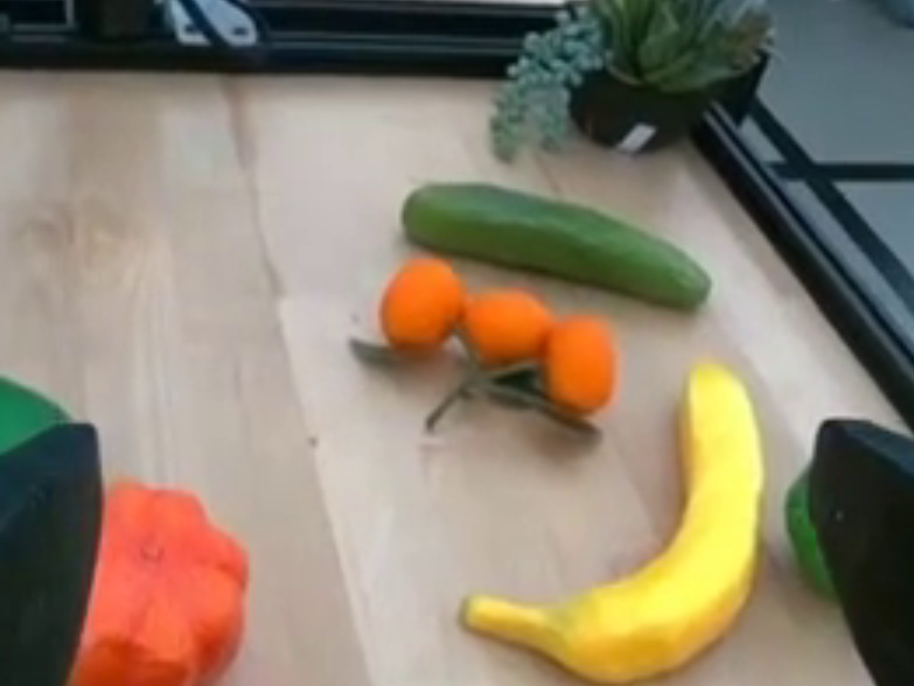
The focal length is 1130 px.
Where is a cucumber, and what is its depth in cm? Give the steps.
Pixel: (467, 218)
Edge pixels: (404, 203), (704, 274)
Apparent size = √((704 − 404)² + (274 − 203)²) = 308 px
True size ≈ 16.0 cm
Distance = focal length × true size / apparent size = 1130 × 16.0 / 308 = 58.7 cm
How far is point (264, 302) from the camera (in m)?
0.55
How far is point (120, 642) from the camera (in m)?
0.35
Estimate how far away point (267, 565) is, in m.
0.44
